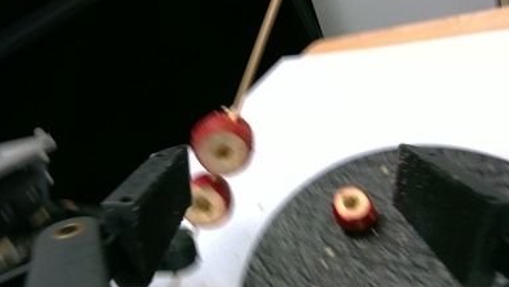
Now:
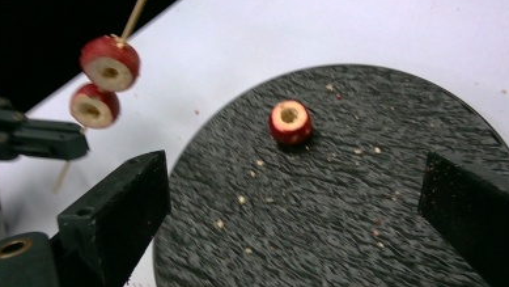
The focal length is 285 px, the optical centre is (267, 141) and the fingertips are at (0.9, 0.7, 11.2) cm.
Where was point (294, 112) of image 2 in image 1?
[356, 198]
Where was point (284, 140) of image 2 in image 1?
[351, 228]
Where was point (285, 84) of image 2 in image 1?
[341, 171]
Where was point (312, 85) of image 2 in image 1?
[367, 170]
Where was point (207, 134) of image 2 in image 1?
[275, 228]
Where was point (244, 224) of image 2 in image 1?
out of view
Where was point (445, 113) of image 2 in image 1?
out of view
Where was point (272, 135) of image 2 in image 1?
[338, 223]
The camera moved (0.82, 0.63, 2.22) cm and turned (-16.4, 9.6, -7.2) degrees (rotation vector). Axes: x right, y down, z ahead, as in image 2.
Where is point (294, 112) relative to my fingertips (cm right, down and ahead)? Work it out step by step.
Same point in image 1: (356, 198)
Lens distortion: small, but the shift is too small to rely on once the turn is undone
Estimated depth ≈ 19.9 cm
Right of the camera = (x − centre x) × depth ÷ focal length = (294 − 267) × 19.9 ÷ 285 = 1.9 cm
Down from the camera = (y − centre y) × depth ÷ focal length = (112 − 141) × 19.9 ÷ 285 = -2.0 cm
Offset = (right, down, depth) − fingertips = (1.9, -2.0, 19.9) − (0.9, 0.7, 11.2) = (1.0, -2.7, 8.7) cm
Would the fingertips close on that exact spot? no
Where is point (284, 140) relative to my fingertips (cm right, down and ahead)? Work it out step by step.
Same point in image 1: (351, 228)
Lens distortion: small
Without the rotation = (351, 228) rotated by (16.4, -9.6, 7.2) degrees = (293, 149)
Shift in x = 293 − 284 = 9 px, too small to triangulate
Estimated depth ≈ 19.6 cm
Right of the camera = (x − centre x) × depth ÷ focal length = (284 − 267) × 19.6 ÷ 285 = 1.2 cm
Down from the camera = (y − centre y) × depth ÷ focal length = (140 − 141) × 19.6 ÷ 285 = -0.1 cm
Offset = (right, down, depth) − fingertips = (1.2, -0.1, 19.6) − (0.9, 0.7, 11.2) = (0.3, -0.8, 8.4) cm
Would the fingertips close on that exact spot? no
